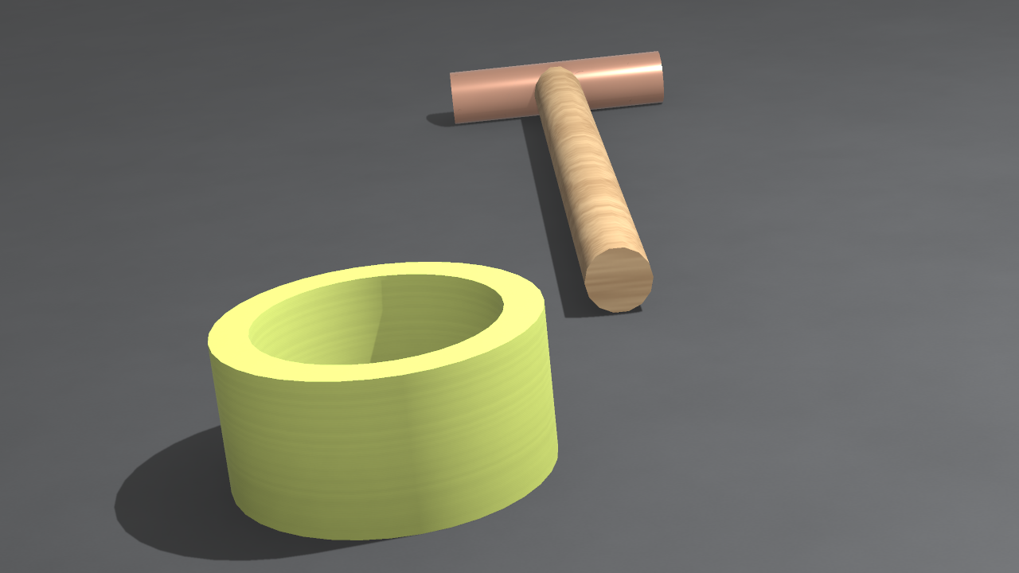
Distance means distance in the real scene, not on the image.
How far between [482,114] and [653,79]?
91 millimetres

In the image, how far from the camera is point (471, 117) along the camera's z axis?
94.7cm

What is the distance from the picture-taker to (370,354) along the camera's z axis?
1.905 feet

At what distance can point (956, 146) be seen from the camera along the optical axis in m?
0.823

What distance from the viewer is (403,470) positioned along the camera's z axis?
49.9 centimetres

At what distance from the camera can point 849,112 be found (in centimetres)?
89.9

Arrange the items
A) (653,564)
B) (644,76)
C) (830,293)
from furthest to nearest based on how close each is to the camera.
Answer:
(644,76) > (830,293) > (653,564)

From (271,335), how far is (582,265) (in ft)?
0.491

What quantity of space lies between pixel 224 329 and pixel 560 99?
1.203 ft

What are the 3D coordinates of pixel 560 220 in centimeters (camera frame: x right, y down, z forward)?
(2.2, -2.8, 77.5)

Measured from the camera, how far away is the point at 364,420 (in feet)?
1.620

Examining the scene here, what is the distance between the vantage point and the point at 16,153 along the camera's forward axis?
38.85 inches

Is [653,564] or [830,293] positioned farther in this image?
[830,293]

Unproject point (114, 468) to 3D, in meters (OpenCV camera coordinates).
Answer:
(-0.124, 0.057, 0.570)

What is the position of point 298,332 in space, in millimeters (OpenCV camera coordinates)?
(-66, 14, 566)

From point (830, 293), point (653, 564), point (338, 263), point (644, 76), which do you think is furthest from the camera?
point (644, 76)

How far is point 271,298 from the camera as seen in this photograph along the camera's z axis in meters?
0.563

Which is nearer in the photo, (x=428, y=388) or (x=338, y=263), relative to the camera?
(x=428, y=388)

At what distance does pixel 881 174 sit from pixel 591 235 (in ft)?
0.593

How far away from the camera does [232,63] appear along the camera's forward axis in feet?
3.831

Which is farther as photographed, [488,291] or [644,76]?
[644,76]

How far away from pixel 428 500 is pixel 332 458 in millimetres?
29

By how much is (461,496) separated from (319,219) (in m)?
0.325
